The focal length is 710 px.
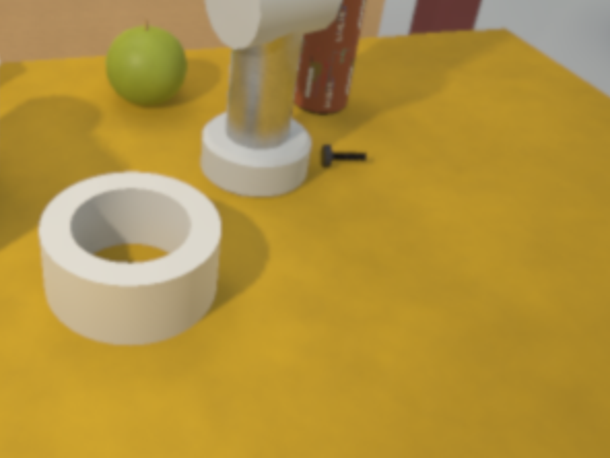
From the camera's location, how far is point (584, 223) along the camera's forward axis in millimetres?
585

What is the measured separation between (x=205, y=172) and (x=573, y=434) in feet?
0.989

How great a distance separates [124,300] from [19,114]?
29.8cm

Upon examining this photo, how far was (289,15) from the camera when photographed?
0.472 m

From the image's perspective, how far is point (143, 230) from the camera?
0.484m

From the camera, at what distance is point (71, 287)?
398mm

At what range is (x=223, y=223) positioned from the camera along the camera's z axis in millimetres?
523

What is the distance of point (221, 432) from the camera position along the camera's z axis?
1.260 ft

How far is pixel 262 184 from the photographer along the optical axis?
54.3 centimetres

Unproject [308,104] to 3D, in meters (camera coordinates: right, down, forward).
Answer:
(0.002, -0.116, 0.662)

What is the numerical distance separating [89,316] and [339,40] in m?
0.342

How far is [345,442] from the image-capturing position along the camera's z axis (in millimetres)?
393

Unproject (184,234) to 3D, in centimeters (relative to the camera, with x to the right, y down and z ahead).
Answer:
(-7.9, 0.4, 46.4)

